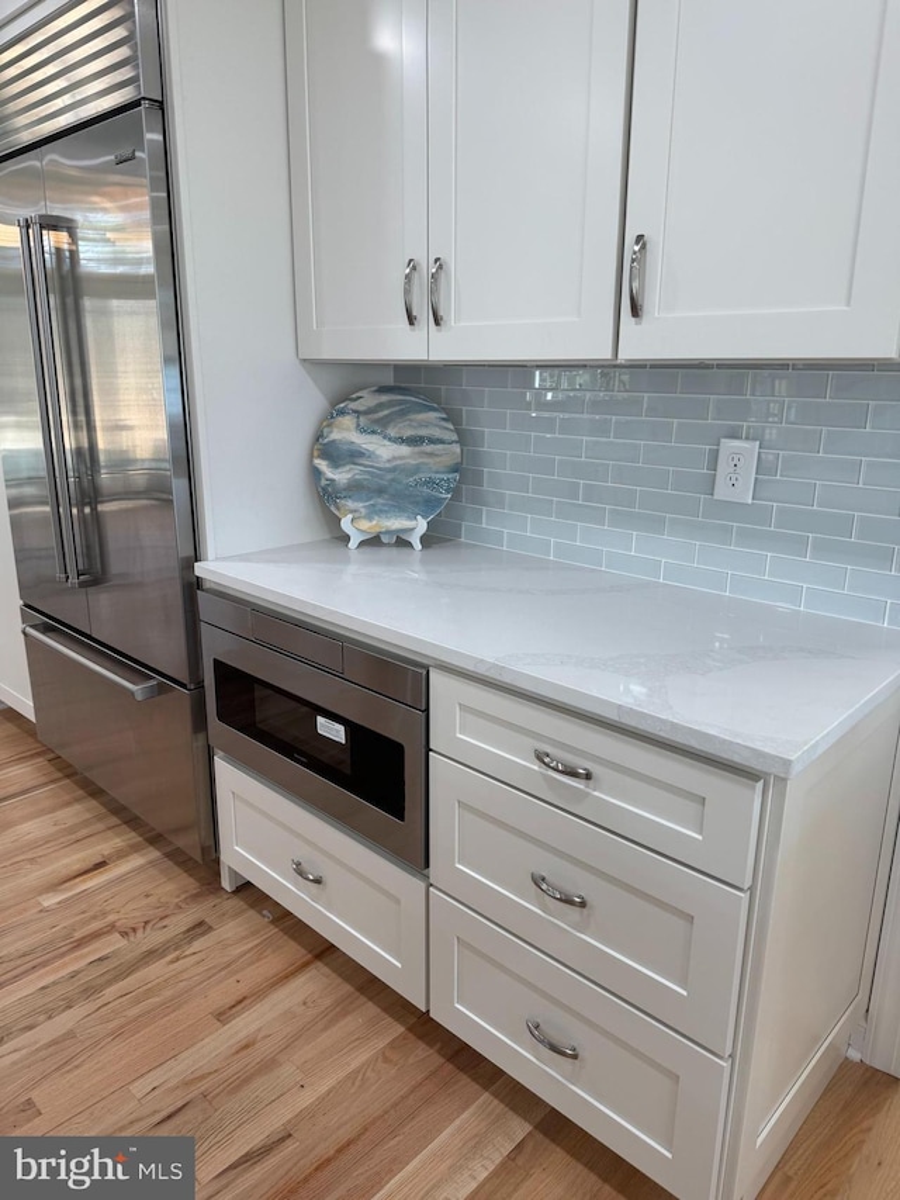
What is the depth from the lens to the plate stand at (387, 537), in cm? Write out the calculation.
Edges: (340, 525), (427, 528)
Real span parallel to the image plane ≈ 21.9 cm
Apparent span = √((427 − 340)² + (528 − 525)²) = 87 px
Focal length ≈ 840 px
Distance = focal length × real span ÷ apparent span = 840 × 21.9 ÷ 87 = 211.4 cm
